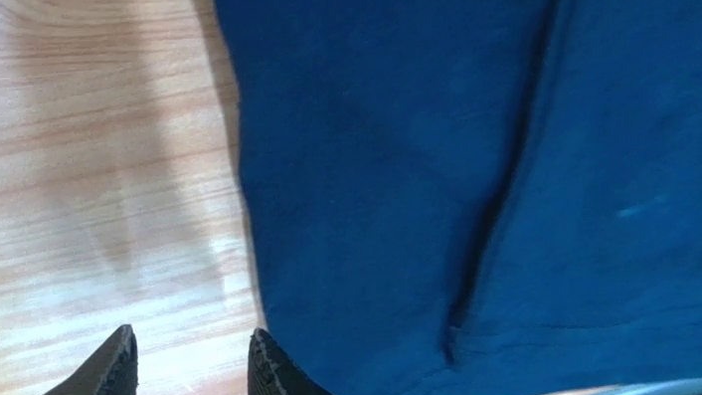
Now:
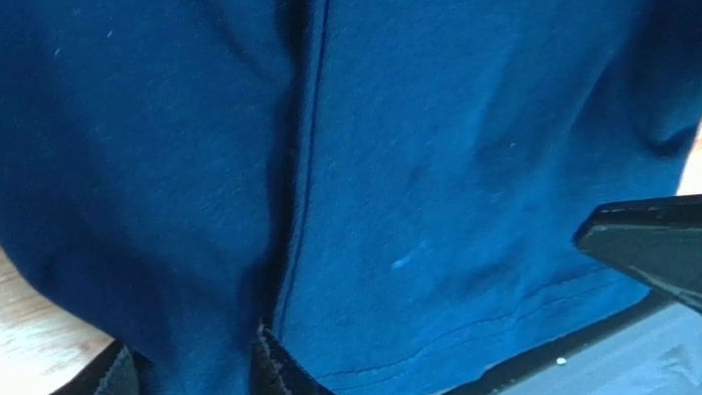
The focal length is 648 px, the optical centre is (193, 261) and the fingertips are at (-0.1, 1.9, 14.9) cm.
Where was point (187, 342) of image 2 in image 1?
[391, 275]
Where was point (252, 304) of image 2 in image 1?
[467, 238]
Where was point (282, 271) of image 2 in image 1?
[502, 201]
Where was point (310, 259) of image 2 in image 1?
[532, 191]
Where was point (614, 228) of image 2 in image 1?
out of view
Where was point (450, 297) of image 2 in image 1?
[682, 267]
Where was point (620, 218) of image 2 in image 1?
out of view
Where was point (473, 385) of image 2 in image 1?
out of view
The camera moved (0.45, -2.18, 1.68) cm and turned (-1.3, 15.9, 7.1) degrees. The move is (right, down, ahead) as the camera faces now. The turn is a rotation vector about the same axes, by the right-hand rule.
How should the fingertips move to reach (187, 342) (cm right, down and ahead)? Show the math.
Match in image 1: (391, 275)
Lens distortion: small
Corrected for the turn = (391, 275) rotated by (1.3, -15.9, -7.1) degrees = (205, 247)
Disparity in y = 247 - 342 = -95 px
Pixels from centre = 247 - 261 = -14 px
Depth = (focal length × move down - pixels from centre × move ahead) / disparity = (648 × (-2.18) - (-14) × 1.68) / (-95) = (-1412.64 - (-23.52)) / (-95) = -1389.12 / (-95) = 14.6 cm
Right of the camera = (x - centre x) × depth / focal length = (187 - 193) × 14.6 / 648 = -0.1 cm
Down from the camera = (y - centre y) × depth / focal length = (342 - 261) × 14.6 / 648 = 1.8 cm
Offset = (right, down, depth) - fingertips = (-0.1, 1.8, 14.6) - (-0.1, 1.9, 14.9) = (0.0, -0.1, -0.3) cm
If I closed now, would that point be between the fingertips? yes
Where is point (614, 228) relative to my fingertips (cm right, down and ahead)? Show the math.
Match in image 1: out of view, so can't triangulate
Estimated depth ≈ 13.3 cm
Right of the camera = (x - centre x) × depth / focal length = (614 - 193) × 13.3 / 648 = 8.6 cm
Down from the camera = (y - centre y) × depth / focal length = (228 - 261) × 13.3 / 648 = -0.7 cm
Offset = (right, down, depth) - fingertips = (8.6, -0.7, 13.3) - (-0.1, 1.9, 14.9) = (8.7, -2.6, -1.6) cm
If I closed now, would that point be between the fingertips? no
